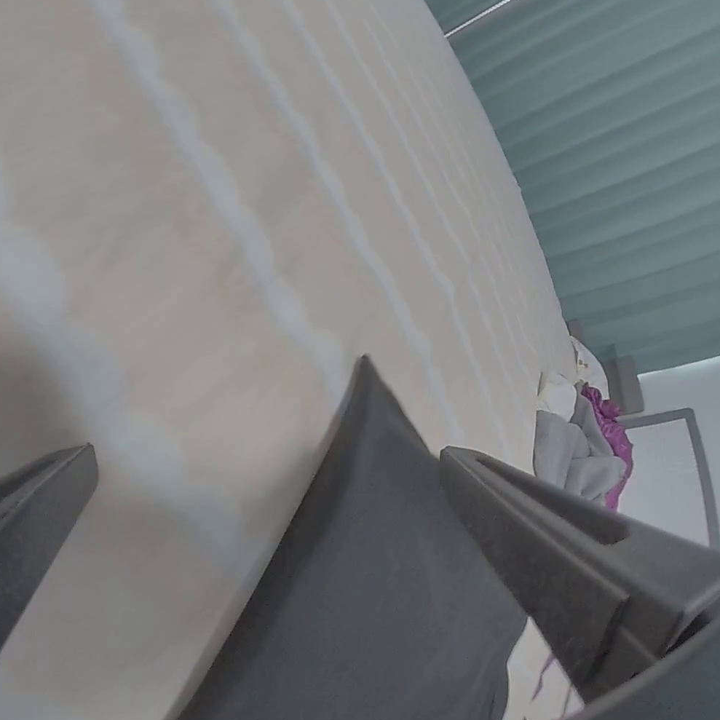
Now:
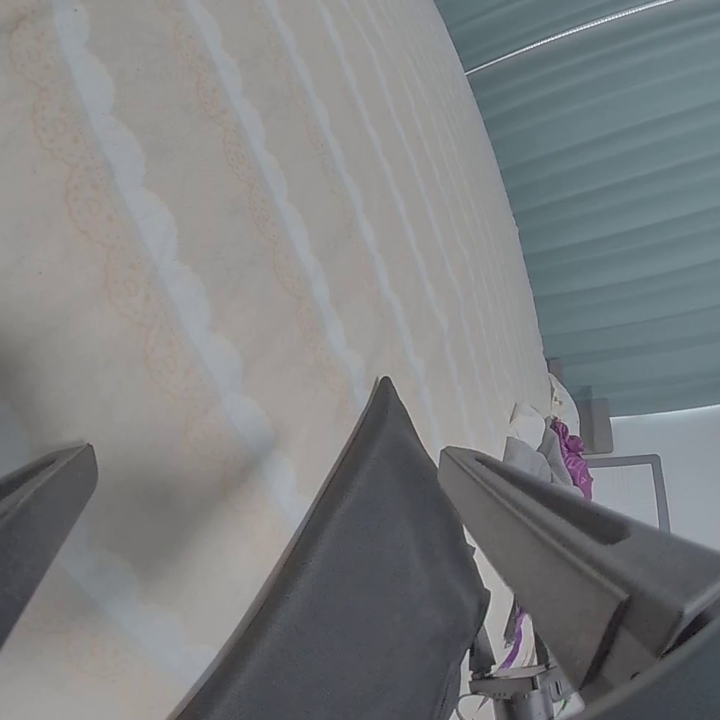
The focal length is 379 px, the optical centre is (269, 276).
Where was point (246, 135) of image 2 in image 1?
[131, 61]
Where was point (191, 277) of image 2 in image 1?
[30, 243]
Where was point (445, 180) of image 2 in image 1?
[433, 129]
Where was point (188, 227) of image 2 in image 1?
[26, 176]
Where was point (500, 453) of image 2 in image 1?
[530, 430]
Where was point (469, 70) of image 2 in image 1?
[454, 29]
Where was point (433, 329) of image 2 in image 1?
[435, 296]
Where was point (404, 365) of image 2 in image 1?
[400, 340]
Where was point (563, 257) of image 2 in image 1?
[572, 212]
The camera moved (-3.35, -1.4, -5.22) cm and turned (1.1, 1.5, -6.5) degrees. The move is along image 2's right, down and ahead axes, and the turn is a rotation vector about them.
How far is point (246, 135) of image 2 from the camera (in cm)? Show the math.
Same point in image 1: (131, 61)
Lens distortion: too large to triangulate
Depth ≈ 17.5 cm
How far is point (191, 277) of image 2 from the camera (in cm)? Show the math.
Same point in image 1: (30, 243)
Lens distortion: too large to triangulate
Depth ≈ 13.8 cm
